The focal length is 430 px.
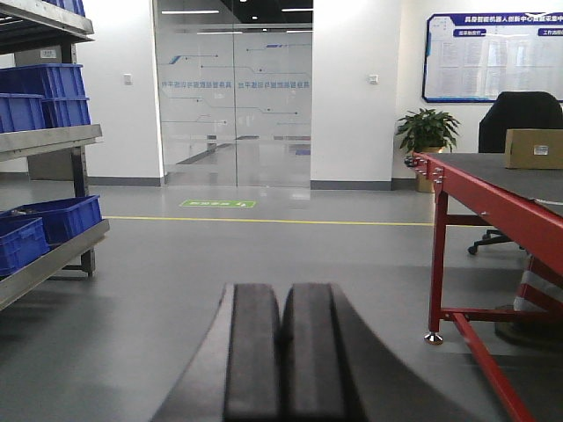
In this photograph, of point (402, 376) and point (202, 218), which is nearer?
point (402, 376)

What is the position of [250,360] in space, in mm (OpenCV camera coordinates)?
(-6, 31, 82)

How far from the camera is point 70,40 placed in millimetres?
2213

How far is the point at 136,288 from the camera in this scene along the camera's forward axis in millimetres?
2392

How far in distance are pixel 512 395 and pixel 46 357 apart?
1.712 metres

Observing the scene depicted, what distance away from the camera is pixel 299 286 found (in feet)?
0.352

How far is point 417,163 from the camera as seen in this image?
6.898 feet

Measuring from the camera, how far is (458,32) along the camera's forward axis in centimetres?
481.6

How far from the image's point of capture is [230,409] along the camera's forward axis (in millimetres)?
71

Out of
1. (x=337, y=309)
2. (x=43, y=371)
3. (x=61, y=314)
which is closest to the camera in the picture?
(x=337, y=309)

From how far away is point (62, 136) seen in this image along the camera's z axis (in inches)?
78.57

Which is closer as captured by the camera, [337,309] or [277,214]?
[337,309]

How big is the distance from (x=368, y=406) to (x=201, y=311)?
7.101ft

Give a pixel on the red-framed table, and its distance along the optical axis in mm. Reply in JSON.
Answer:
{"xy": [493, 188], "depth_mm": 1267}

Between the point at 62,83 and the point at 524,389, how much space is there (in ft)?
7.631

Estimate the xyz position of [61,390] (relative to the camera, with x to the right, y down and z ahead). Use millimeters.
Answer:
(-790, 699, 1552)

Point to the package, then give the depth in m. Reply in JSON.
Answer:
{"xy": [534, 148], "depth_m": 1.590}

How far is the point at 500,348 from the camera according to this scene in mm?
1769

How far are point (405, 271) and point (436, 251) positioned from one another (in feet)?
2.819
